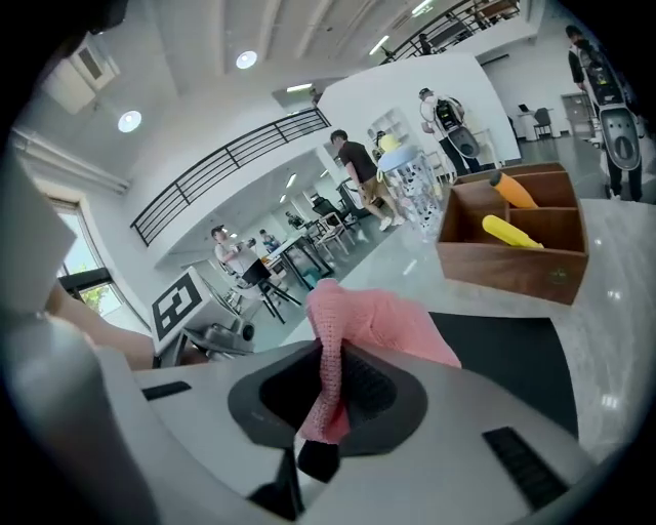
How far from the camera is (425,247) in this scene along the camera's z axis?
31.0 centimetres

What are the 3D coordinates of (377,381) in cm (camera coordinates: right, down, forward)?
(2.3, 5.7, 6.2)

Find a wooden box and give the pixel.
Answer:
(511, 257)

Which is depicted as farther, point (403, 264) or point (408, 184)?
point (403, 264)

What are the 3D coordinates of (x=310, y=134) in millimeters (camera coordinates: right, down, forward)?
(-550, -3548, 3524)

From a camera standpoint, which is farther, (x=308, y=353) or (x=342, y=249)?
(x=342, y=249)

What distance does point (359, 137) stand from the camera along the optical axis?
10.885ft

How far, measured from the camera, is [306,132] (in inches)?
140.32

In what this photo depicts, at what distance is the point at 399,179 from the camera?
0.259 m

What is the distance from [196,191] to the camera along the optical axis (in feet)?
9.192

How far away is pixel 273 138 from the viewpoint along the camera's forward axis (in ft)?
10.751

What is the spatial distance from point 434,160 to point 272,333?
4292 mm

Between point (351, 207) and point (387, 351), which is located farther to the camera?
point (351, 207)

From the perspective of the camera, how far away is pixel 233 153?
2.981 meters

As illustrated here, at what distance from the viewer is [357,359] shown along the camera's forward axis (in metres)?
0.077

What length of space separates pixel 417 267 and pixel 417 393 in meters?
0.282

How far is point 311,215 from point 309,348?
4.672m

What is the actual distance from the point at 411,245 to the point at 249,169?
4.208m
